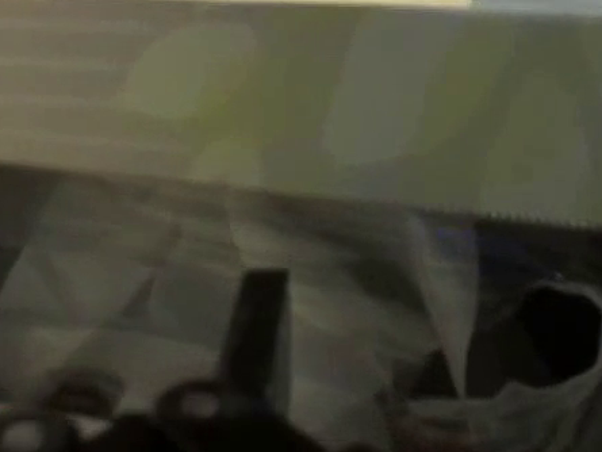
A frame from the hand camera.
From the viewpoint of this photo, the spot at <214, 395> is 12 centimetres away.
Seen from the camera, the spot at <582, 417> lies at a depth of 16 centimetres.
Along the camera's viewing axis, the spot at <360, 368> is 18 centimetres out.
From where the picture was taken, the spot at <409, 237> is about 17 centimetres away.
The spot at <195, 432> lies at roughly 11 centimetres from the camera.
Of the spot at <582, 265> and the spot at <378, 375>, the one with the larger depth is the spot at <378, 375>.
The estimated distance from the spot at <195, 432> to the spot at <409, 237> is 7 centimetres.
